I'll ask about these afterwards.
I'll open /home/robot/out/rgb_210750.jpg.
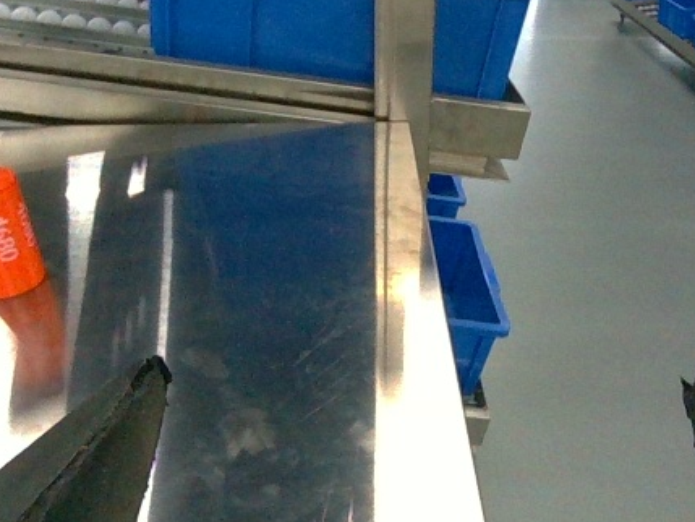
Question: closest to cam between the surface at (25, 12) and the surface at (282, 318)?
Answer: the surface at (282, 318)

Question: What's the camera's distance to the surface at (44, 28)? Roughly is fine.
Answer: about 92 centimetres

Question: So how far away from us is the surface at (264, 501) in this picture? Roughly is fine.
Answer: about 32 centimetres

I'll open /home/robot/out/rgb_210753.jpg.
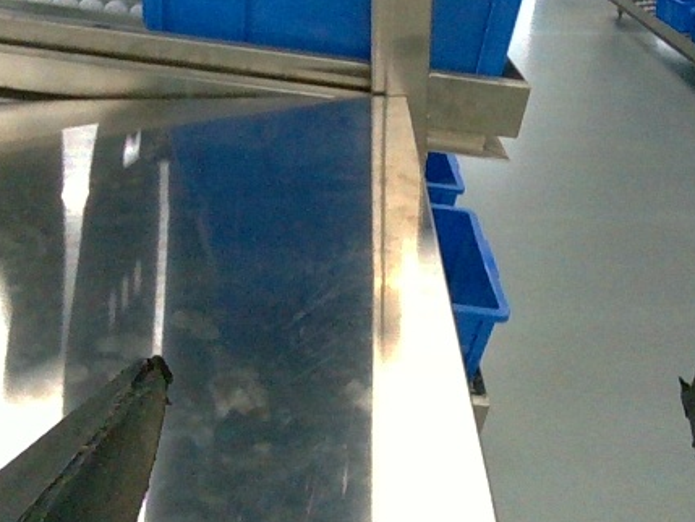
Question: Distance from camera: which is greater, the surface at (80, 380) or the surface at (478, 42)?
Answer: the surface at (478, 42)

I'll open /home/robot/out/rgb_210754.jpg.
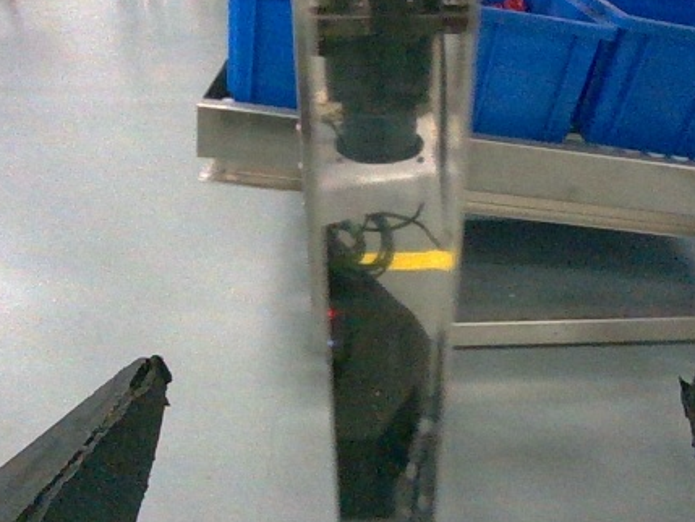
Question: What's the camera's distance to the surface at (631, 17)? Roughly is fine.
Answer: about 76 centimetres

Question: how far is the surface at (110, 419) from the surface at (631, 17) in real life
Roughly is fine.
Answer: about 84 centimetres

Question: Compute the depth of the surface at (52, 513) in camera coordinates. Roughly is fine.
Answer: about 7 centimetres

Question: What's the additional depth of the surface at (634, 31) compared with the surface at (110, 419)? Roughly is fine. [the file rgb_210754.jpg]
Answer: about 68 centimetres

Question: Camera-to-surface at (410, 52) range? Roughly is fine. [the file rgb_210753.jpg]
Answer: about 69 centimetres

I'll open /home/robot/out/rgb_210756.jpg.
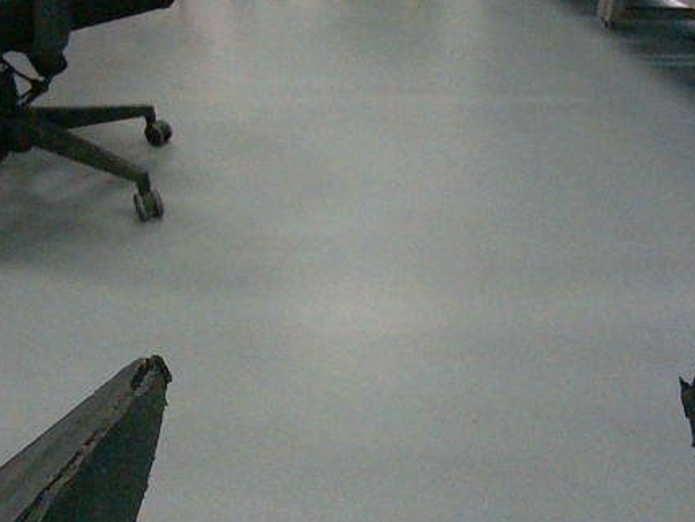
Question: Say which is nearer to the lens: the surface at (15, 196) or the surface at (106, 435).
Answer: the surface at (106, 435)

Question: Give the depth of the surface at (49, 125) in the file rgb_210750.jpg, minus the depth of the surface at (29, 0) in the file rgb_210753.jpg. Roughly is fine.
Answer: -14 centimetres

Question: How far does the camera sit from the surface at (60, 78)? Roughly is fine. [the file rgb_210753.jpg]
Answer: about 74 centimetres

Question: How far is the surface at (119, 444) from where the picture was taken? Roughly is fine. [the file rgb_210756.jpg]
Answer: about 9 centimetres

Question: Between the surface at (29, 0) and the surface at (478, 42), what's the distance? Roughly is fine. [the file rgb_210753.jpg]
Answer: about 64 centimetres

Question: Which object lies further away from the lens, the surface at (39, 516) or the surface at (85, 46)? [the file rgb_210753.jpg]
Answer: the surface at (85, 46)

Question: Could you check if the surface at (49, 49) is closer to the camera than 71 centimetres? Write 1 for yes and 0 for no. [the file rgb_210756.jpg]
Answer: 0

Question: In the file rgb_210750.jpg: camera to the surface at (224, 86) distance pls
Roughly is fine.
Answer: about 77 centimetres

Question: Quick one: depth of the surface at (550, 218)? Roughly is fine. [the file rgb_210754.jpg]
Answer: about 86 centimetres

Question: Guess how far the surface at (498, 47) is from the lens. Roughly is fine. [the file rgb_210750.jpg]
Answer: about 78 centimetres

